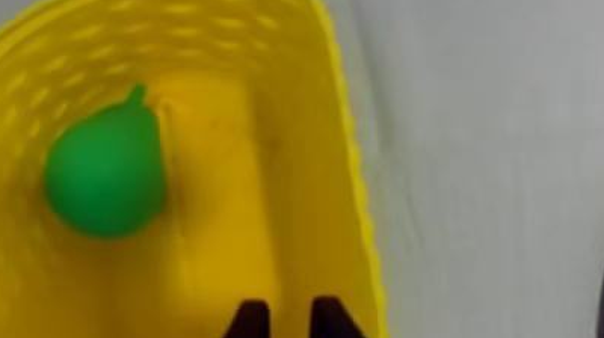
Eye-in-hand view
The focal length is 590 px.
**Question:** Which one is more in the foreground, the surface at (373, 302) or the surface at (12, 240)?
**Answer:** The surface at (373, 302)

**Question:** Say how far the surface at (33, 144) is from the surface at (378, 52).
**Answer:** 8.8 inches

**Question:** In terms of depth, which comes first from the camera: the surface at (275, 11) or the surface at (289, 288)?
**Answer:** The surface at (275, 11)

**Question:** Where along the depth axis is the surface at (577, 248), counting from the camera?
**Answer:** 13.6 inches

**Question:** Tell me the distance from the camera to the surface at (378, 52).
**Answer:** 14.9 inches

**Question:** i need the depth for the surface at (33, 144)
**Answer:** 12.2 inches

